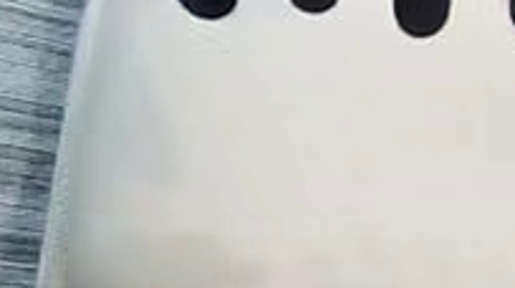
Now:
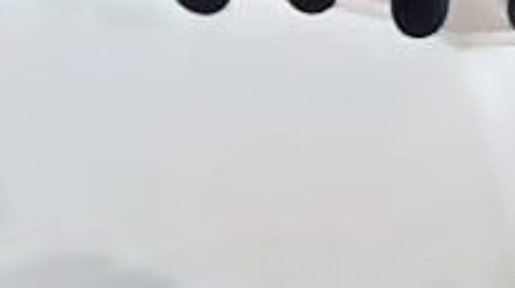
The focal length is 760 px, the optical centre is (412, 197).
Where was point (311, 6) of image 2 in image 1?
on the gripper
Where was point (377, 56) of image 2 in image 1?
out of view
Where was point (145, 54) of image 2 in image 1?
out of view
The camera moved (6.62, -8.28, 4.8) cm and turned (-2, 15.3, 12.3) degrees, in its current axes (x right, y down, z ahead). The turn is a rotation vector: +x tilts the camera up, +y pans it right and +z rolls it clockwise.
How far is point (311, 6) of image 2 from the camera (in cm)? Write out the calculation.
Same point in image 1: it moves with the camera, so can't triangulate
Depth ~ 20.5 cm
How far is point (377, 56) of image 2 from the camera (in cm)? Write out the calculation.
Same point in image 1: out of view, so can't triangulate
Depth ~ 31.1 cm
